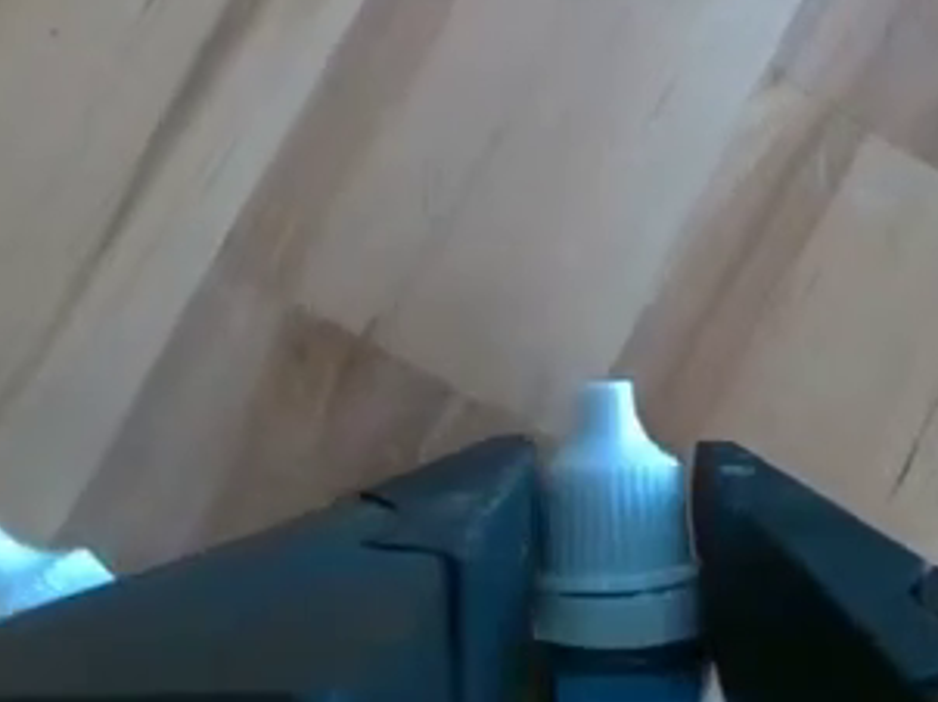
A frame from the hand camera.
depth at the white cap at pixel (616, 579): 9 centimetres
